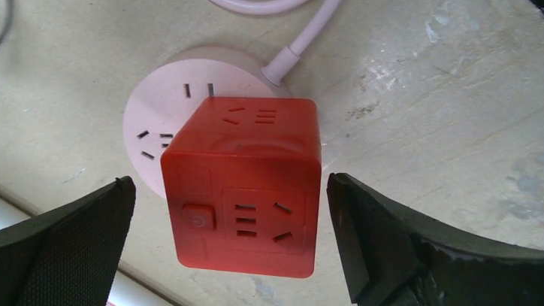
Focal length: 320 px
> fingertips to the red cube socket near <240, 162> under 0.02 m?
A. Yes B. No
B
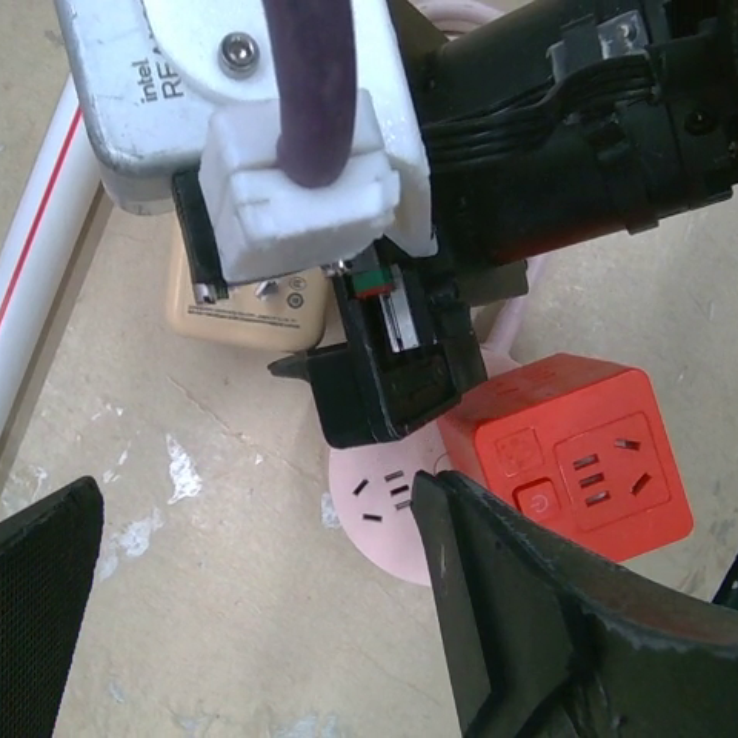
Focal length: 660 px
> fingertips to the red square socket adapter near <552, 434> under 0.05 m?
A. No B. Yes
A
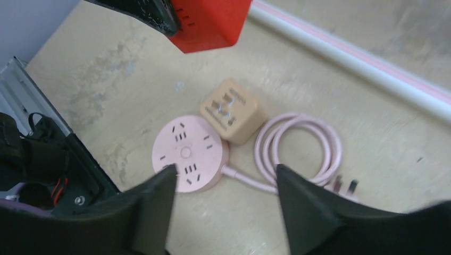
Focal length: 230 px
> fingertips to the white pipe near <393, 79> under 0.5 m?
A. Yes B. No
A
